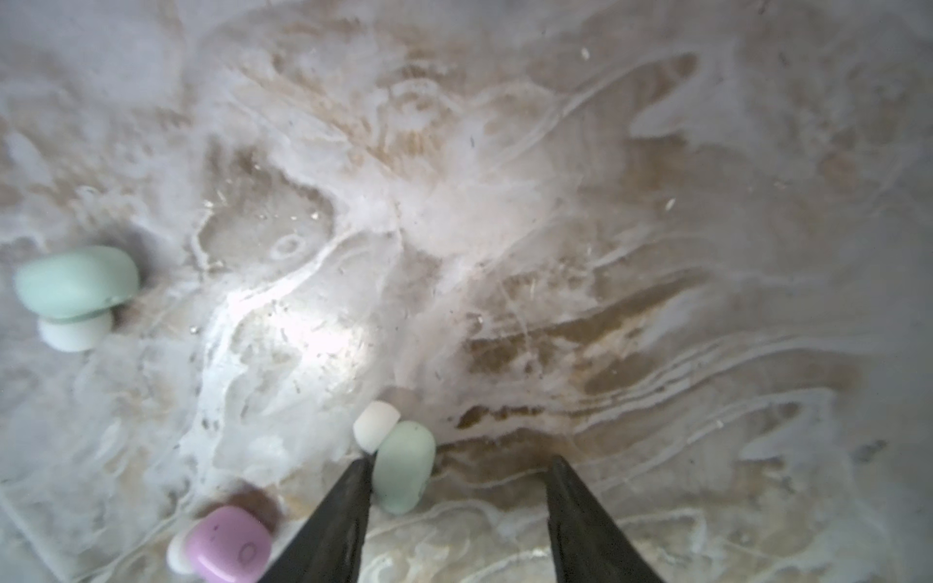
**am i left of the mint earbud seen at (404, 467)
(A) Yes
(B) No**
(B) No

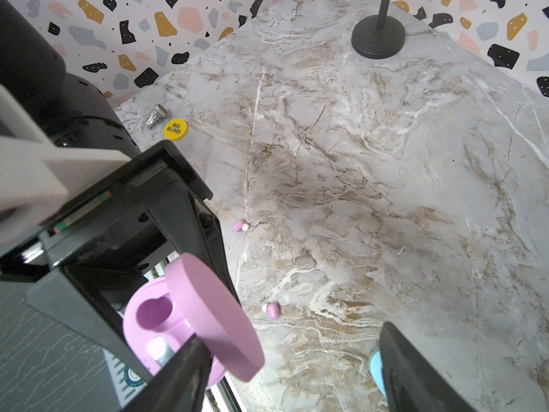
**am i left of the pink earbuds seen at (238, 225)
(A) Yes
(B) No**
(B) No

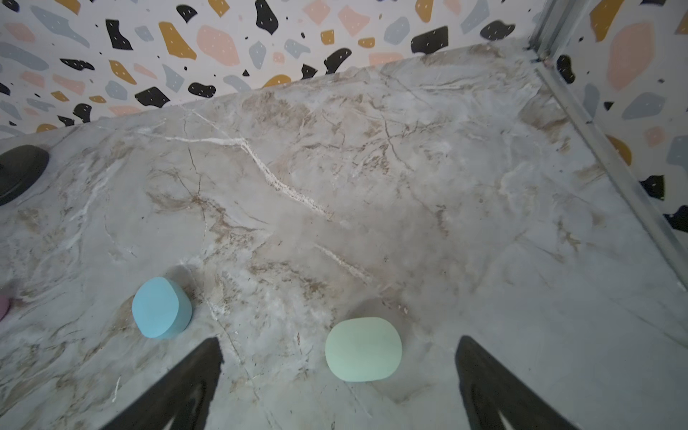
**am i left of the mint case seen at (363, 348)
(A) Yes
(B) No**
(A) Yes

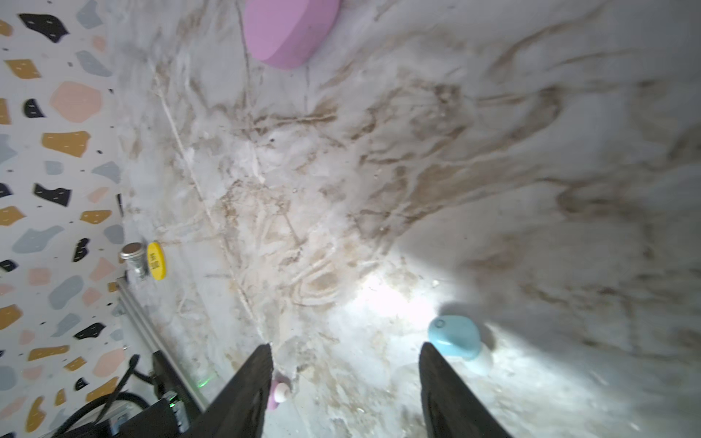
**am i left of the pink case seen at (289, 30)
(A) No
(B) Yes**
(A) No

